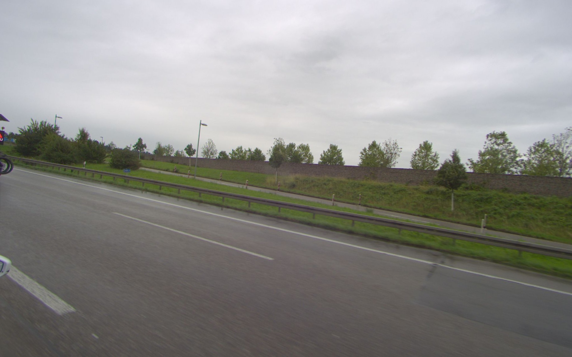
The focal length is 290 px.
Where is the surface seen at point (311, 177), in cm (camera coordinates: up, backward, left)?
(116, -4087, -332)

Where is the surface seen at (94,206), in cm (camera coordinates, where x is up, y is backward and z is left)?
(-66, -990, 649)

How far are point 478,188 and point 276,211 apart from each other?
2354 centimetres

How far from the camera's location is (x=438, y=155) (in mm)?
57259

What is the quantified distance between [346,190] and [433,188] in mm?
9235

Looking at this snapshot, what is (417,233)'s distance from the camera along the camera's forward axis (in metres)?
14.0

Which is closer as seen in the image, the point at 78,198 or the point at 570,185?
the point at 78,198

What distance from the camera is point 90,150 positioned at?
122 ft

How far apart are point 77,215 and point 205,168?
57.1 metres

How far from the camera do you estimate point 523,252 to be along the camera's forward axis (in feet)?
39.5

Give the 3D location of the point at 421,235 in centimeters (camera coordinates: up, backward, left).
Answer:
(-222, -1380, -630)

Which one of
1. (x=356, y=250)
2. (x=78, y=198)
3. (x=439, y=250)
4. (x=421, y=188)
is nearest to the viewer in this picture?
(x=356, y=250)

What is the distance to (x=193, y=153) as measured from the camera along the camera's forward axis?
5509 centimetres

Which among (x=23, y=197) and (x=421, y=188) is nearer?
(x=23, y=197)

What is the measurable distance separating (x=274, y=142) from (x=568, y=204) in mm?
39144

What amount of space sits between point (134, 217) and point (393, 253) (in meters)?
7.81

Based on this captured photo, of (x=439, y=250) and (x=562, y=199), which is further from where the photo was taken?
(x=562, y=199)

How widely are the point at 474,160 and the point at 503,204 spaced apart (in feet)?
42.8

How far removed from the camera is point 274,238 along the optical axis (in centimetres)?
864

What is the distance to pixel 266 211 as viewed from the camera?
14.8 meters

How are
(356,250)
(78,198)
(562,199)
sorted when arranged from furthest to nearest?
1. (562,199)
2. (78,198)
3. (356,250)

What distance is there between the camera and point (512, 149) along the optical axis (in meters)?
35.0

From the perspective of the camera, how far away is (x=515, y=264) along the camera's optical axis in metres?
9.50
